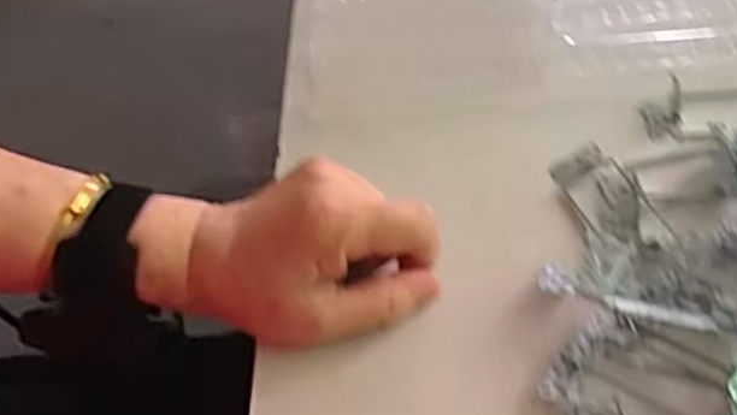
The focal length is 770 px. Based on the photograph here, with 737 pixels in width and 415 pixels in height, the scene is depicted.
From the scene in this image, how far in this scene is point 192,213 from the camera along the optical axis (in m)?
0.421

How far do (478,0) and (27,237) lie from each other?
0.331 meters

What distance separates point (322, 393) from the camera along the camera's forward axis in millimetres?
399

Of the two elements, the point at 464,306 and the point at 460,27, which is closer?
the point at 464,306

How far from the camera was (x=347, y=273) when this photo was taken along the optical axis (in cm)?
40.8

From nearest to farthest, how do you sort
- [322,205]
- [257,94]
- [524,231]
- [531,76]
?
[322,205] < [524,231] < [531,76] < [257,94]

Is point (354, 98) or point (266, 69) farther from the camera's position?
point (266, 69)

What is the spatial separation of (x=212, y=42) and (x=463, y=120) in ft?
4.730

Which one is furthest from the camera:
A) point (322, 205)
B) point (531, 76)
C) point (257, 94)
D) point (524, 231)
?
point (257, 94)

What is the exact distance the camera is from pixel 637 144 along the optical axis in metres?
0.469

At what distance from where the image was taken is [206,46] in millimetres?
1842

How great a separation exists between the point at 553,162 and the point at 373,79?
0.458 ft

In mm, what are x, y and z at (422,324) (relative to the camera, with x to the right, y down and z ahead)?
(29, 60, 412)

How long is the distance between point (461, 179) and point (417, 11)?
16.4 centimetres

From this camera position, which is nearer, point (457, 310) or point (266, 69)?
point (457, 310)

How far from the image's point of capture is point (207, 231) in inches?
16.19

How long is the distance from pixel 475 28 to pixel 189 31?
4.676 ft

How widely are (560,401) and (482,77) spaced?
0.773ft

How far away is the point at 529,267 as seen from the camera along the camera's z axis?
0.425 metres

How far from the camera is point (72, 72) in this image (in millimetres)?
1899

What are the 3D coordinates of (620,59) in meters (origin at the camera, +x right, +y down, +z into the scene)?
(0.175, -0.102, 0.512)

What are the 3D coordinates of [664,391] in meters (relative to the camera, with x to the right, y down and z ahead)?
(0.141, 0.089, 0.362)

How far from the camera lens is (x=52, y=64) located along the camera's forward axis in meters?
1.911
